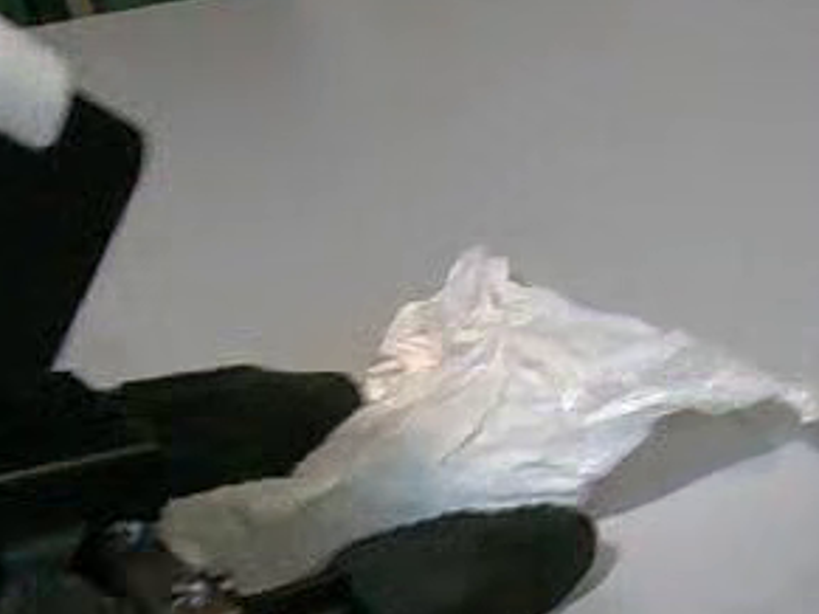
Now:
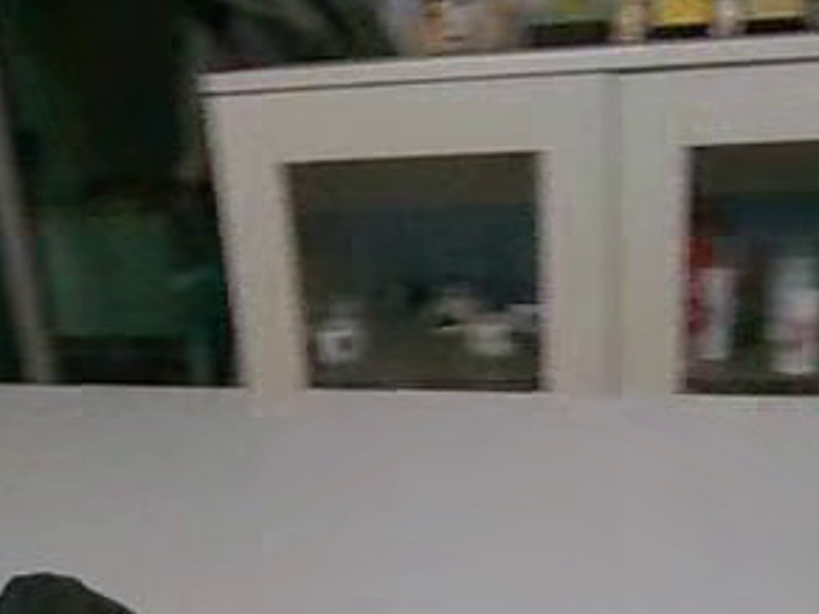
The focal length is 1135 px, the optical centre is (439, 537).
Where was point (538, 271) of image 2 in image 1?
out of view
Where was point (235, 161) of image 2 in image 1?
out of view
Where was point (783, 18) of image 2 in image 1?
out of view
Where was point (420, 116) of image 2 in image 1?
out of view
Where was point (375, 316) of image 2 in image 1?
out of view
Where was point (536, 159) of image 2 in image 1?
out of view
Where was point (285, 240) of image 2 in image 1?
out of view
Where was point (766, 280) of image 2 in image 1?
out of view
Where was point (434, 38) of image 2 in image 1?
out of view
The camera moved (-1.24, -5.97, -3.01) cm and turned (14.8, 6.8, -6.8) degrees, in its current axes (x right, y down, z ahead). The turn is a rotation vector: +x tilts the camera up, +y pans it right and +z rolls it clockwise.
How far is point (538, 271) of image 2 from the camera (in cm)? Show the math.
Match in image 1: out of view, so can't triangulate
Depth by eye ≈ 98.7 cm
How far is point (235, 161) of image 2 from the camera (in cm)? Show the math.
Match in image 1: out of view, so can't triangulate
Depth by eye ≈ 97.9 cm
